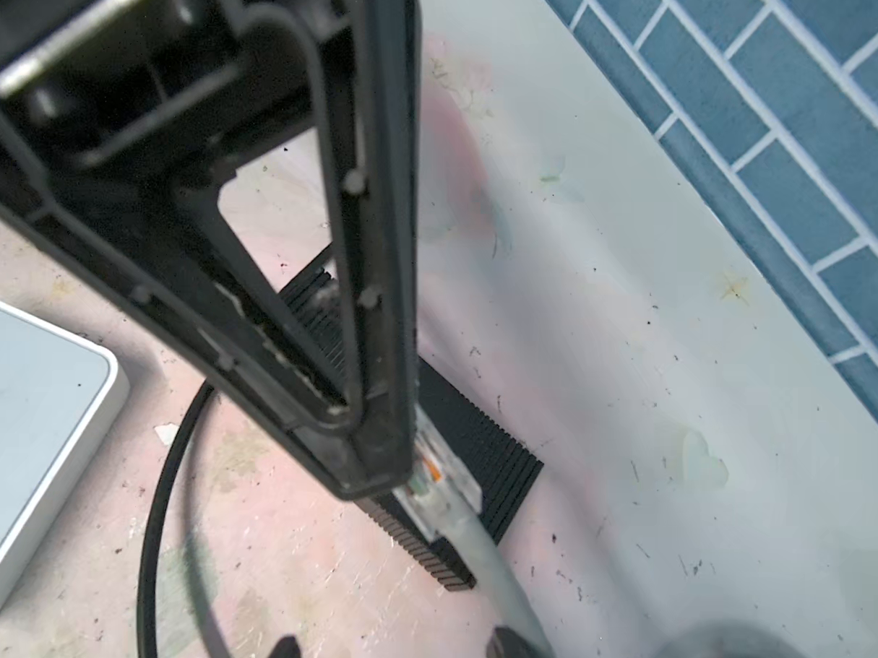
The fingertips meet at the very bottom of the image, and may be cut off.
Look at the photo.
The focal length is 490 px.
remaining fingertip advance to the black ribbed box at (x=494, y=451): 127 millimetres
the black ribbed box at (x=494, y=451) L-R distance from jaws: right 52 millimetres
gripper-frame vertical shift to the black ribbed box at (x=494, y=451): down 44 millimetres
